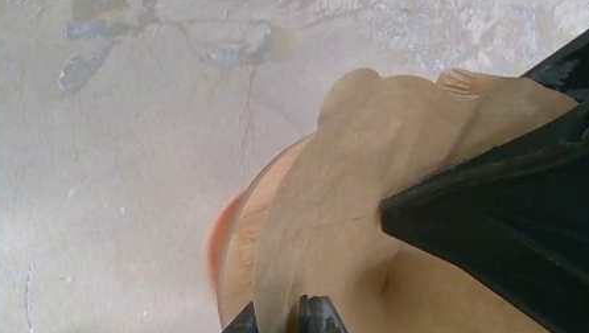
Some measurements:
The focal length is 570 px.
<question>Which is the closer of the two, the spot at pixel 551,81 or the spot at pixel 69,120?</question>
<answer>The spot at pixel 551,81.</answer>
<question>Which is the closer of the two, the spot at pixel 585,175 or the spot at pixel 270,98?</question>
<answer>The spot at pixel 585,175.</answer>
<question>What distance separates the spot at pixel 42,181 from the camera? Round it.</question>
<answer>About 30 cm.</answer>
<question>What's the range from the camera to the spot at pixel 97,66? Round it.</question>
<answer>About 31 cm.</answer>
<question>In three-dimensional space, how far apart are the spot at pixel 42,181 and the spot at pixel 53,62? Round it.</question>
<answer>About 6 cm.</answer>
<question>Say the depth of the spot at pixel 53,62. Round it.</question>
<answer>About 30 cm.</answer>
